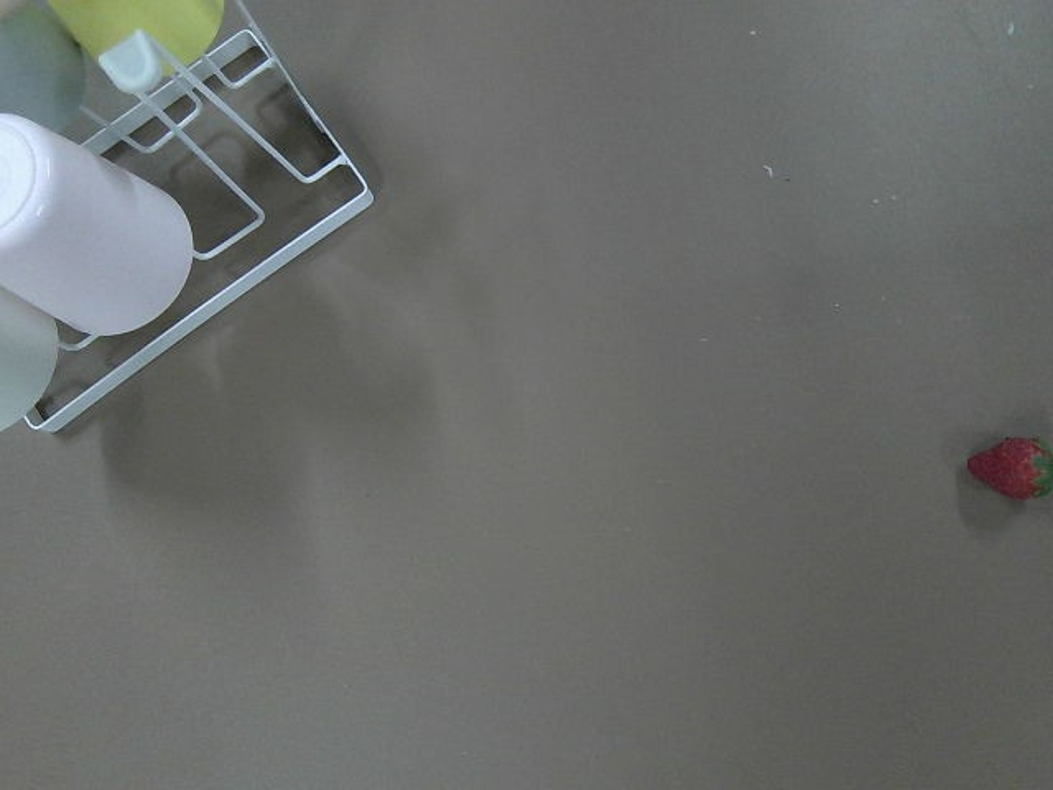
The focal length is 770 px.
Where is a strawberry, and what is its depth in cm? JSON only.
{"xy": [1014, 468], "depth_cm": 36.9}
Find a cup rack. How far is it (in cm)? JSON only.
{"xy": [199, 199], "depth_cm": 44.8}
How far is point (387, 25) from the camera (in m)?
0.463
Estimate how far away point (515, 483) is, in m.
0.408
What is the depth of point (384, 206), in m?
0.442
